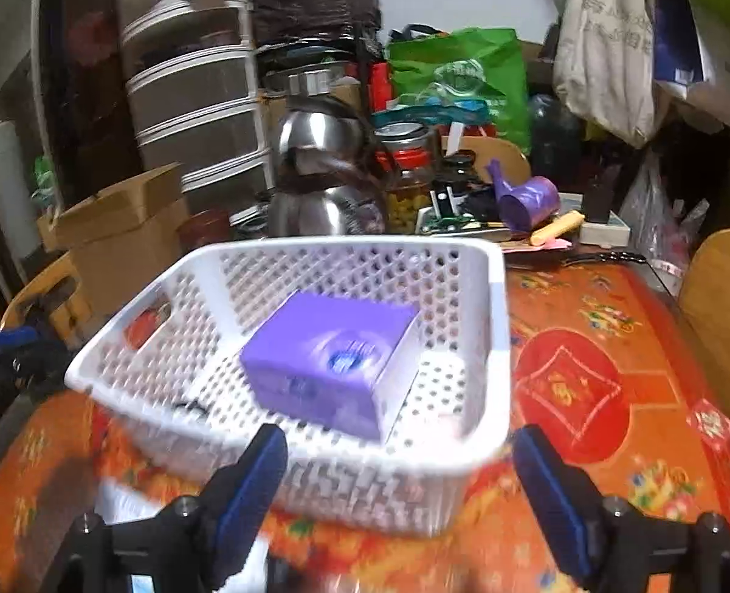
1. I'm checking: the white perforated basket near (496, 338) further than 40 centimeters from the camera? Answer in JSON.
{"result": false}
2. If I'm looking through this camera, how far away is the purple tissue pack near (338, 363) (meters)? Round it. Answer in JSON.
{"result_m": 0.25}
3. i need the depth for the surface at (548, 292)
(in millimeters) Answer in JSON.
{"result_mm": 415}
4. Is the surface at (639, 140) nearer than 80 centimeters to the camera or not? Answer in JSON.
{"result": true}
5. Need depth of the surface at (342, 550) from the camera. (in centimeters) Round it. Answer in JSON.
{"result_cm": 20}
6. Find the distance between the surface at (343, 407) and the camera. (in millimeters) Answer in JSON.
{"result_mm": 254}
